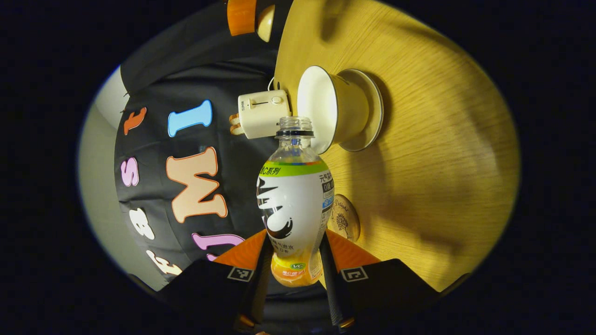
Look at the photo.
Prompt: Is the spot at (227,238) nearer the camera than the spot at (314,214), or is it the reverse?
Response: the spot at (314,214)

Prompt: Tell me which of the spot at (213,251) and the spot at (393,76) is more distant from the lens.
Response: the spot at (213,251)

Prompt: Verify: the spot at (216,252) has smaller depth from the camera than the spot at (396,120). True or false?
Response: false

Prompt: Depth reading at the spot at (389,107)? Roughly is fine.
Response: 10 centimeters

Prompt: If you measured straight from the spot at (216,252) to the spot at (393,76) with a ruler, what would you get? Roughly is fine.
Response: 95 centimeters

